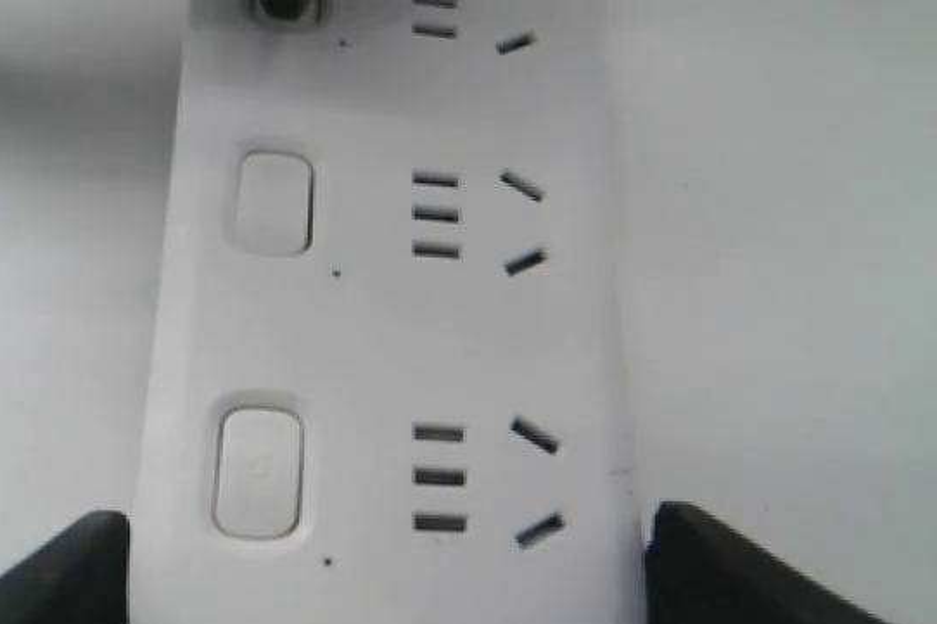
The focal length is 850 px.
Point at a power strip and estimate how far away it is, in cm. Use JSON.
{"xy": [389, 540], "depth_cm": 11.5}
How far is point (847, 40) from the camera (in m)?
0.199
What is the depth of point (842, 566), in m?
0.157
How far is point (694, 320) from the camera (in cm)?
16.8
